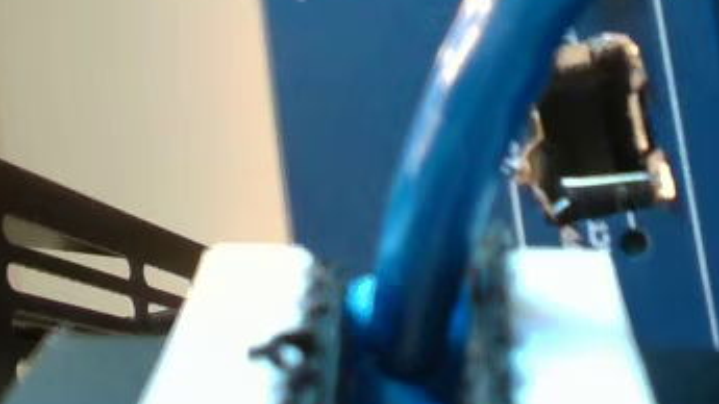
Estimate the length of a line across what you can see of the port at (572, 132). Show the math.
Physical size ≈ 1.1 cm
Endpoints: (528, 144), (644, 115)
Size in pixels = √((644 - 528)² + (144 - 115)²) = 120 px
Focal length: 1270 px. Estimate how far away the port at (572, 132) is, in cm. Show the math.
Depth = focal length · physical size / size in pixels = 1270 · 1.1 / 120 = 11.6 cm
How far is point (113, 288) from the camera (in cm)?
44.2
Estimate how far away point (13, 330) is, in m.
0.368
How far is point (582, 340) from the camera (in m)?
0.089
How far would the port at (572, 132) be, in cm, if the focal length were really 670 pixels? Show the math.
Depth = focal length · physical size / size in pixels = 670 · 1.1 / 120 = 6.1 cm
